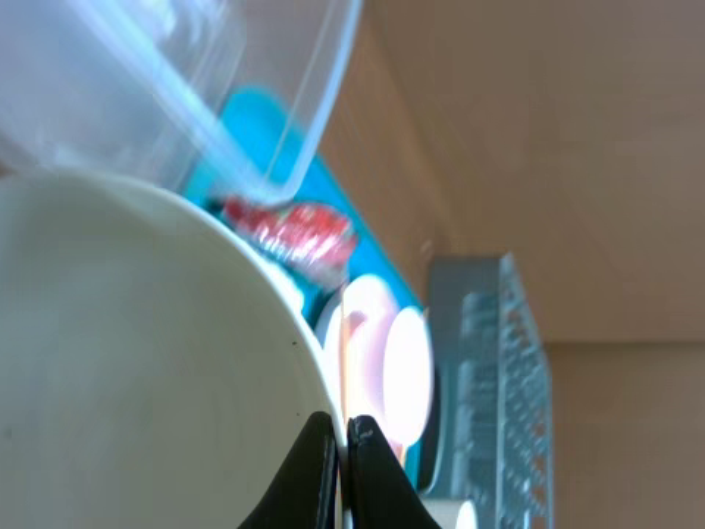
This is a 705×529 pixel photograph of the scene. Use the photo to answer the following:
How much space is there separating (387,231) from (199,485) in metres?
0.441

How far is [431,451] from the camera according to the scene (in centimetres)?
54.9

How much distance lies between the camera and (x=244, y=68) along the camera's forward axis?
1.078ft

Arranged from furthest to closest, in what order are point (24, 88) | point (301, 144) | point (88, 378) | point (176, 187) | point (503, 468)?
1. point (503, 468)
2. point (301, 144)
3. point (176, 187)
4. point (24, 88)
5. point (88, 378)

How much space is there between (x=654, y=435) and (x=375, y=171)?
922 millimetres

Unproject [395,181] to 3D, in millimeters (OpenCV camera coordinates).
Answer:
(52, -100, 577)

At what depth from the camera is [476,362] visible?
59.1 cm

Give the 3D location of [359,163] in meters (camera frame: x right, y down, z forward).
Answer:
(0.007, -0.103, 0.491)

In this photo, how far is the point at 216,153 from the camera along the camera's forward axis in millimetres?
298

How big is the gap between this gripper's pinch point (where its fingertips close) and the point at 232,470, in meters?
0.038

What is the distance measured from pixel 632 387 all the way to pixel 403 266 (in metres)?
0.796

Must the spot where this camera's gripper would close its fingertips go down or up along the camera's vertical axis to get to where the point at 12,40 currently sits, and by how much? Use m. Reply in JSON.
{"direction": "up", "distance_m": 0.128}

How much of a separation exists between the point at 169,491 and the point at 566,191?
0.739 meters

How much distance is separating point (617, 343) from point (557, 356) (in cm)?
13.5

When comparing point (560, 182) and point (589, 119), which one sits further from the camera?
point (560, 182)

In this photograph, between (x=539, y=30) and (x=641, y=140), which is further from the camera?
(x=641, y=140)

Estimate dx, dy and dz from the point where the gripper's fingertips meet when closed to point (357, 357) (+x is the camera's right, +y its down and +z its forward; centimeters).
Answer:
(0.7, 4.4, 30.7)

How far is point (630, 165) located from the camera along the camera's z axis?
668mm

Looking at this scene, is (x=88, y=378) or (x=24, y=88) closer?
(x=88, y=378)

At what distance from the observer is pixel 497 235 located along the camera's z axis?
86.0cm

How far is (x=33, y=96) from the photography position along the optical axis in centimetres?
20.0

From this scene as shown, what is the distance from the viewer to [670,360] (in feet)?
3.495

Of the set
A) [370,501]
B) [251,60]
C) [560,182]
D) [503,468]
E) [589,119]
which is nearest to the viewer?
[370,501]

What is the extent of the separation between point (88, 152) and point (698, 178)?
0.748 meters

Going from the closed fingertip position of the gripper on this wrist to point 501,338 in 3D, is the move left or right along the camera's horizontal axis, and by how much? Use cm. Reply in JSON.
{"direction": "right", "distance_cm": 18.9}

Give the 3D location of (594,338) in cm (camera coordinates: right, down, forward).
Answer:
(56.1, 17.3, 111.4)

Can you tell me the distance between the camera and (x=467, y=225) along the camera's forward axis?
85.1cm
